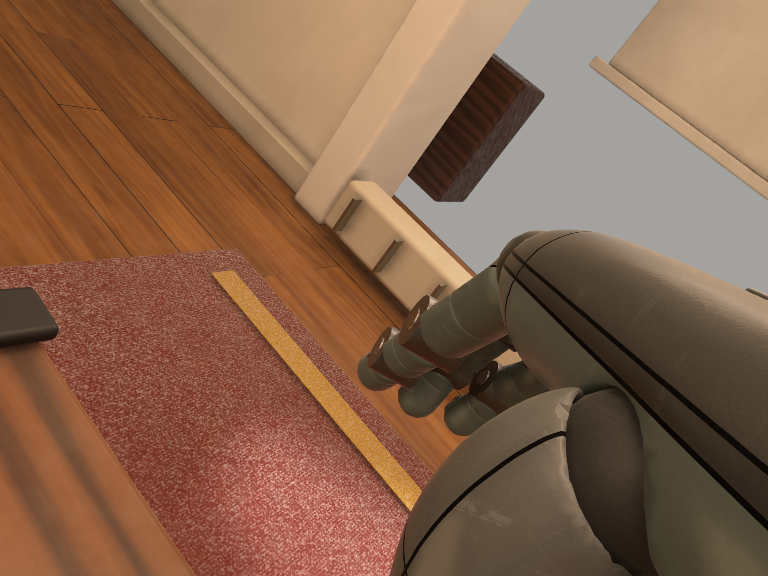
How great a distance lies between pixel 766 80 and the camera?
2.329 metres

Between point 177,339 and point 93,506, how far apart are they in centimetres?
82.3

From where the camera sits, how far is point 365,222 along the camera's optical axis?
1.774 metres

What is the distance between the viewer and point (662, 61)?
2.506 m

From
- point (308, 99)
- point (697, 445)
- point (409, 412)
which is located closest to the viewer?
point (697, 445)

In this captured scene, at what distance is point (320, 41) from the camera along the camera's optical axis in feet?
6.557

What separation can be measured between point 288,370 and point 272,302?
0.219 meters

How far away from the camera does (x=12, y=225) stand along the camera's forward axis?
3.865 ft

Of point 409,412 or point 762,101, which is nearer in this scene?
point 409,412

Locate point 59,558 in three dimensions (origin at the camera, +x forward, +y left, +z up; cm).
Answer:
(35.1, 18.7, -15.6)

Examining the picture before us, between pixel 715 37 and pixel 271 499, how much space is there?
243.9 centimetres

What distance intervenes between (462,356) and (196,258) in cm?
131.3

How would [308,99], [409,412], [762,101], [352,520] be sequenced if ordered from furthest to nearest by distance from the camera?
[762,101] → [308,99] → [352,520] → [409,412]

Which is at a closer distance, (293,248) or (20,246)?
(20,246)

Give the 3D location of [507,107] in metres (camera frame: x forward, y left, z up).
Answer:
(2.621, -0.532, 0.778)

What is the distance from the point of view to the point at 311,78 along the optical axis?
6.674 feet

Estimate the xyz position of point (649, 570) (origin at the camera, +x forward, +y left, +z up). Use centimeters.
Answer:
(8.1, -3.5, -3.8)

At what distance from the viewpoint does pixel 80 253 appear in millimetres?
1228

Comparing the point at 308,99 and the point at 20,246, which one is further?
the point at 308,99

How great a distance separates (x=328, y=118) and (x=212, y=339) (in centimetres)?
104.1

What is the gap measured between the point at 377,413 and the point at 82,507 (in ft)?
3.309

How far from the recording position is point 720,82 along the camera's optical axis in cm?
240.8

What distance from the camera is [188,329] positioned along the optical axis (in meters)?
1.217
